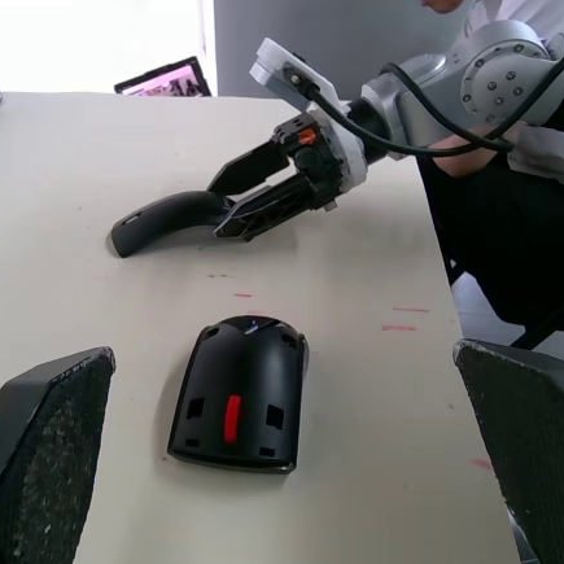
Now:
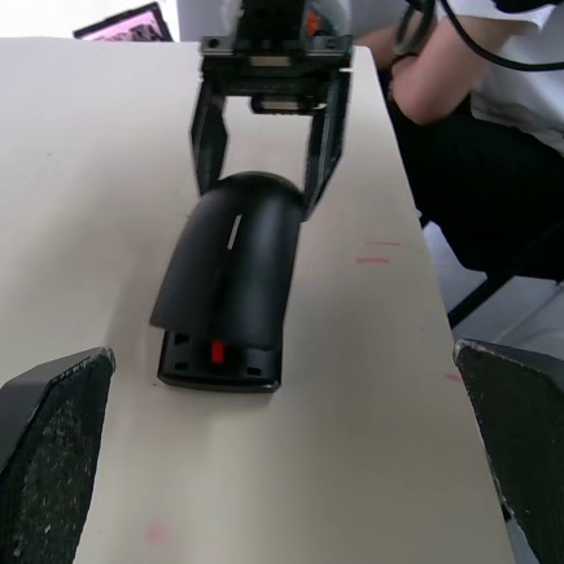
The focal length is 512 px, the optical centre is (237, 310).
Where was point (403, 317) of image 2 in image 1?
[431, 392]
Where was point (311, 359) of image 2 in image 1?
[331, 437]
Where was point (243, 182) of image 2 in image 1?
moved
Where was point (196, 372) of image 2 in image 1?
[207, 450]
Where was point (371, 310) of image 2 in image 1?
[396, 383]
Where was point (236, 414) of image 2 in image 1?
[248, 496]
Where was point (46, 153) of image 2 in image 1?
[76, 208]
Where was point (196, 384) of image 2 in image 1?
[207, 462]
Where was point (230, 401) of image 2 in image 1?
[242, 481]
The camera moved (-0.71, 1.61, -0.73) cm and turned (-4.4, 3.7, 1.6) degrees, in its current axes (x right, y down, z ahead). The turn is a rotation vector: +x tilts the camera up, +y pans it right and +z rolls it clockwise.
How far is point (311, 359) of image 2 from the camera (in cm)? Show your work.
Match in image 1: (331, 437)
Lens distortion: small
Corrected for the turn = (331, 437) rotated by (4.4, -3.7, -1.6) degrees = (299, 393)
Shift in y = 393 - 359 = 34 px
Pixels from centre = 393 - 310 = 83 px
Depth = (focal length * move down - pixels from centre * move ahead) / shift = (512 * 1.61 - 83 * (-0.73)) / 34 = (824.32 - (-60.59)) / 34 = 884.91 / 34 = 26.0 cm
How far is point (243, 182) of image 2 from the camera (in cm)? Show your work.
Match in image 1: it moved, so can't triangulate
Estimated depth: about 24.5 cm
